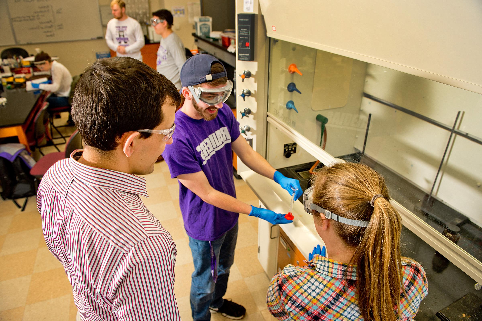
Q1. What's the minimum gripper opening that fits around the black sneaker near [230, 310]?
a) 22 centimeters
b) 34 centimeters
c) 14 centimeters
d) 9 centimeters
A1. d) 9 centimeters

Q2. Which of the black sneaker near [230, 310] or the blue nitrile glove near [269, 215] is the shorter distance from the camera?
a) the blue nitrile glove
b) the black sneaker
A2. a) the blue nitrile glove

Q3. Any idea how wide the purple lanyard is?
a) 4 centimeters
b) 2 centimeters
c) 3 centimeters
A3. b) 2 centimeters

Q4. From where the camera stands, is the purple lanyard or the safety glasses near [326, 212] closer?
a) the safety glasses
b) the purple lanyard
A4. a) the safety glasses

